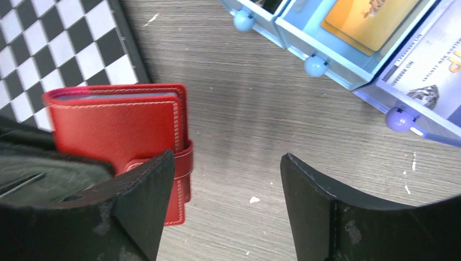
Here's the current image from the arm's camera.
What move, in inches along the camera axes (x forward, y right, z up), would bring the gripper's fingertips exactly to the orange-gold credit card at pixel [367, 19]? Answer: (2.0, 4.7, 4.5)
